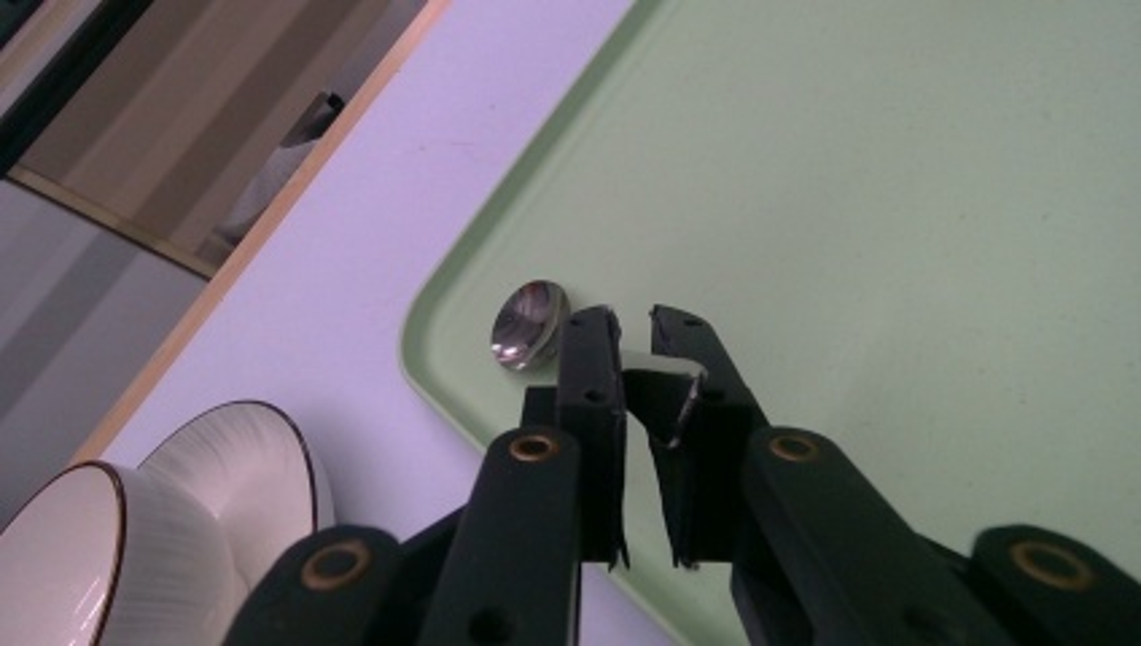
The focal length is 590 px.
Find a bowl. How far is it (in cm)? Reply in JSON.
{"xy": [117, 561], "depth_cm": 17.0}
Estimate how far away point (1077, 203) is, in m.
0.148
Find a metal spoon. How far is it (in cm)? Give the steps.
Pixel: (534, 316)
Edges: (514, 370), (544, 281)
Apparent size = sqrt((544 - 514)^2 + (370 - 281)^2) = 94 px
Actual size: about 3.5 cm
Distance = focal length * actual size / apparent size = 590 * 3.5 / 94 = 22.0 cm
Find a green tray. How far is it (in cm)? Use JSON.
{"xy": [832, 170], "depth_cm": 18.9}
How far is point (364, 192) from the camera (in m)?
0.353
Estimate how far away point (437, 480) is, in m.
0.219
